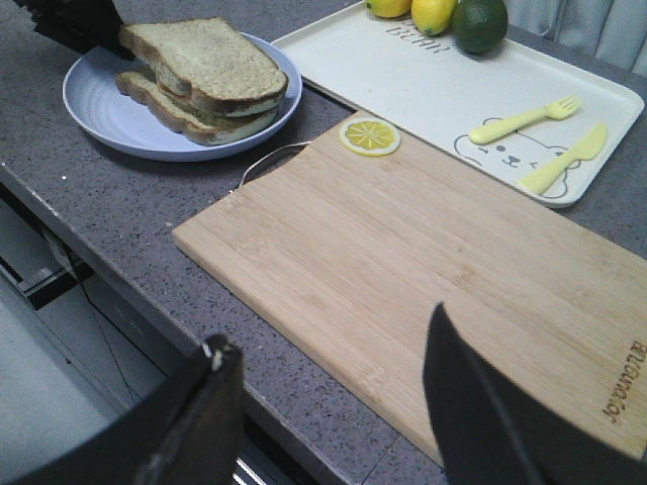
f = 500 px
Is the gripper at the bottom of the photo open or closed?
The gripper is open.
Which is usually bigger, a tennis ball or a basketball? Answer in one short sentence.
A basketball is bigger than a tennis ball.
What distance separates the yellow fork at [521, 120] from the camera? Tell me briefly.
52.1 centimeters from the camera.
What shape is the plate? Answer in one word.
Round
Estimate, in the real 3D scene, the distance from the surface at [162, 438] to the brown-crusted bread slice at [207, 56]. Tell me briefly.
Approximately 45.0 centimeters.
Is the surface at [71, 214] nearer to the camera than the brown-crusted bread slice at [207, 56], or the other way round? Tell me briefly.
It's the surface at [71, 214].
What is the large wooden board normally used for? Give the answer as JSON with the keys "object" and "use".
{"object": "wooden cutting board", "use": "cutting and preparing food"}
